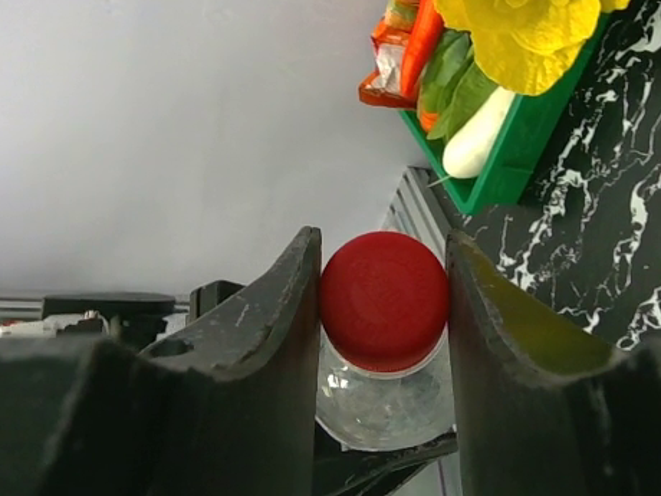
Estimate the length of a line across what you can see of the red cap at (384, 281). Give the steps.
Actual span: about 3.2 cm
Edge pixels: (384, 232), (384, 371)
Span in pixels = 371 - 232 = 139 px
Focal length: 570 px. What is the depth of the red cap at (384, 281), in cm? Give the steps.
Distance from the camera = focal length * actual span / span in pixels = 570 * 3.2 / 139 = 13.1 cm
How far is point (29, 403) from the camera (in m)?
0.033
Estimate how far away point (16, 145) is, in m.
0.661
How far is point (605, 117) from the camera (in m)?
0.479
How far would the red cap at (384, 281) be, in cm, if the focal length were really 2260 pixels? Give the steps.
Distance from the camera = focal length * actual span / span in pixels = 2260 * 3.2 / 139 = 52.0 cm
